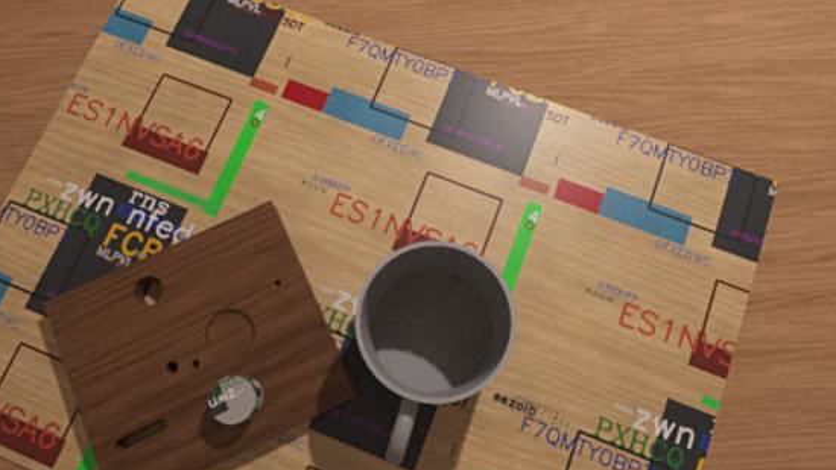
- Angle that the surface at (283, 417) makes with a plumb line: 90°
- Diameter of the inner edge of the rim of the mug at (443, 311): 8cm
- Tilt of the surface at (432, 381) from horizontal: 0°
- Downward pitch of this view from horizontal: 78°
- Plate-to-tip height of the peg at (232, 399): 2cm
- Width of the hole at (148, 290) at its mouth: 2cm
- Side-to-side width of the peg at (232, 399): 3cm
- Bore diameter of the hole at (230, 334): 3cm
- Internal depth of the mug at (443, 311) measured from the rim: 8cm
